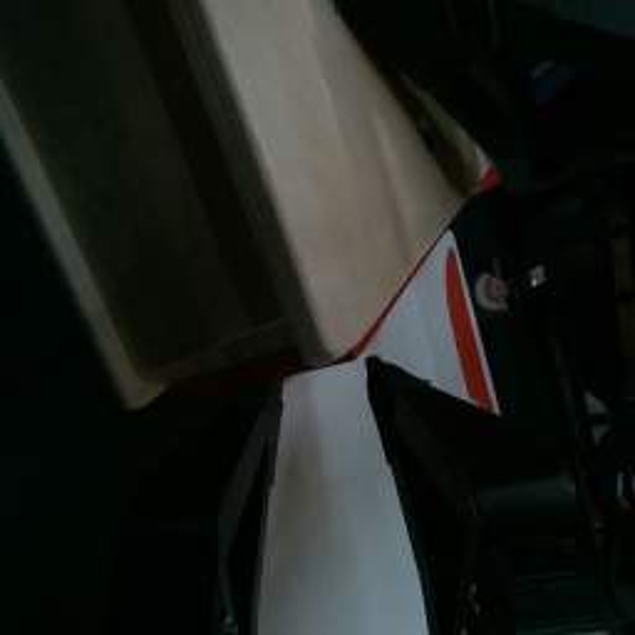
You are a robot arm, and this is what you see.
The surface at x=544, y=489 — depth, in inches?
The depth is 2.8 inches.
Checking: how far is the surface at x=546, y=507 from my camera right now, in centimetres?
7.2 centimetres from the camera.
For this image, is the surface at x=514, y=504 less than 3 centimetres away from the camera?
No
